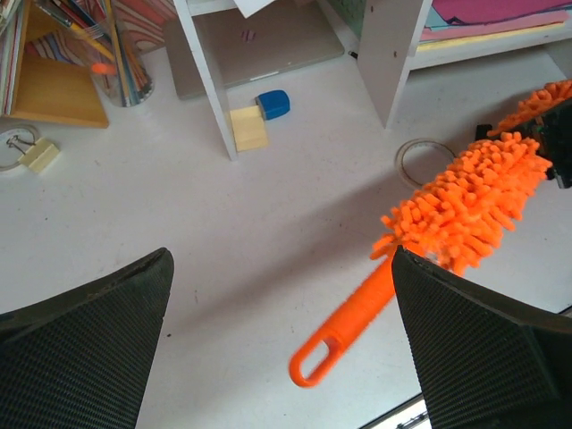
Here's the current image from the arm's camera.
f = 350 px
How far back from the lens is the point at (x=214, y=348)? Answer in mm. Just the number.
424

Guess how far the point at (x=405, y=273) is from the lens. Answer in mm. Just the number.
134

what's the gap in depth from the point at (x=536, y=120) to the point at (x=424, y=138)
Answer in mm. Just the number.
187

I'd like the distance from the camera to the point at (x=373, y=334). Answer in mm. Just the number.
419

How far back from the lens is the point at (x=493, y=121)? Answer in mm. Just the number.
543

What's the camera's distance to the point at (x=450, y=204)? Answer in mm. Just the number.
302

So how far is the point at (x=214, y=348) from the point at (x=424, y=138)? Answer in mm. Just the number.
424

